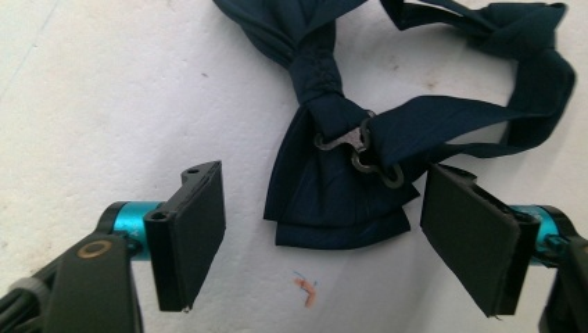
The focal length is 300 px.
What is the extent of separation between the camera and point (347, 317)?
107 mm

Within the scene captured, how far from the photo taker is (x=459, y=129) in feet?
0.273

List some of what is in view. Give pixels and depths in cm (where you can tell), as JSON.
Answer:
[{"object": "navy bow tie", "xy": [333, 188]}, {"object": "small orange scrap", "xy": [309, 293], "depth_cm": 10.9}]

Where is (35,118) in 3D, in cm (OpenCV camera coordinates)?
(-10.8, -1.9, 12.5)

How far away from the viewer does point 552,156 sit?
0.354 feet

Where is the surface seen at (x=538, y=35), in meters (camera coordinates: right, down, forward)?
(0.083, -0.044, 0.101)

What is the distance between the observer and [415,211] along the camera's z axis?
0.357 feet

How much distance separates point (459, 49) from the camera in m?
0.114

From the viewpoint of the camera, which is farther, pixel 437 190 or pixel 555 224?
pixel 437 190

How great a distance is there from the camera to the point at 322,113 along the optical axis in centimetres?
9.6

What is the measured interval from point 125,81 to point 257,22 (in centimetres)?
6.1

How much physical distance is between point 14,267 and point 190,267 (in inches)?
3.96

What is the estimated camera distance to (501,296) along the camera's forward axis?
6.2 centimetres

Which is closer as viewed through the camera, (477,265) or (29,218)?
(477,265)

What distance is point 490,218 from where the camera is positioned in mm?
63

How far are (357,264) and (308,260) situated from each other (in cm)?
1.8

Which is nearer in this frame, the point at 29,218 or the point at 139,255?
the point at 139,255

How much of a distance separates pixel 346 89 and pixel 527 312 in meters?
0.102
